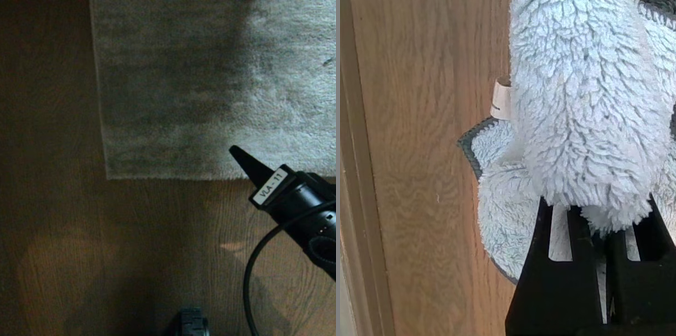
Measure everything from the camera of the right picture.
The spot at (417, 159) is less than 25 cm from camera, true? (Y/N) N.
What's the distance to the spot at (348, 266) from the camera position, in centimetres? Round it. 50 cm.
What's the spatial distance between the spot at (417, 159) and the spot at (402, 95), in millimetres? 79 mm.
